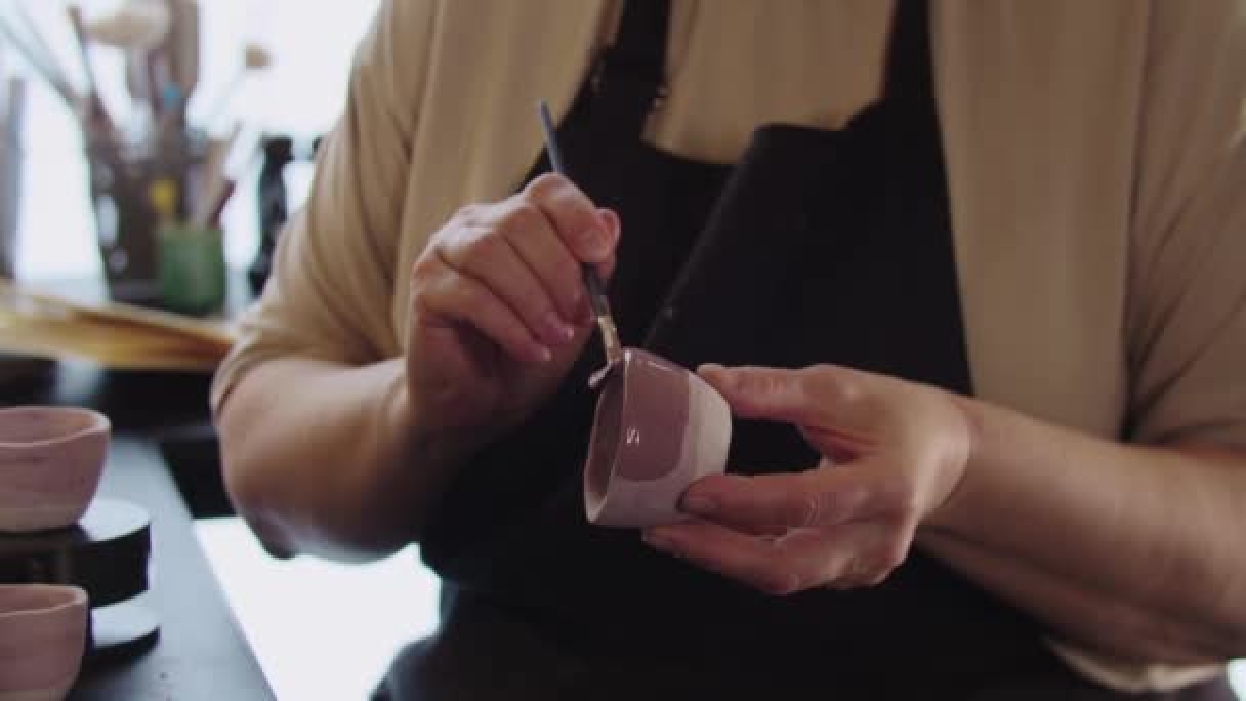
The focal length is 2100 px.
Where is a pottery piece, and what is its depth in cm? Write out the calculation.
Location: (652, 441)
Edges: (615, 525), (683, 367)
Size in pixels = sqrt((683 - 615)^2 + (525 - 367)^2) = 172 px
Real size: about 8.5 cm
Depth = focal length * real size / size in pixels = 2100 * 8.5 / 172 = 103.8 cm
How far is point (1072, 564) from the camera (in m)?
1.23
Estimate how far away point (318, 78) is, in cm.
243.2
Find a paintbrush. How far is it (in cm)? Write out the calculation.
Location: (589, 269)
Edges: (542, 101), (615, 363)
Size in pixels = sqrt((615 - 542)^2 + (363 - 101)^2) = 272 px
Real size: about 14.5 cm
Depth = focal length * real size / size in pixels = 2100 * 14.5 / 272 = 111.9 cm
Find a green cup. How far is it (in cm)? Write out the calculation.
Location: (191, 269)
Edges: (187, 226), (197, 314)
Size in pixels = sqrt((197 - 187)^2 + (314 - 226)^2) = 89 px
Real size: about 8.4 cm
Depth = focal length * real size / size in pixels = 2100 * 8.4 / 89 = 198.2 cm
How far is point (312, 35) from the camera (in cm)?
241.2
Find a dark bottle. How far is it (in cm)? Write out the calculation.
Location: (271, 205)
Edges: (257, 294), (281, 138)
Size in pixels = sqrt((281 - 257)^2 + (294 - 138)^2) = 158 px
Real size: about 16.0 cm
Depth = focal length * real size / size in pixels = 2100 * 16.0 / 158 = 212.7 cm
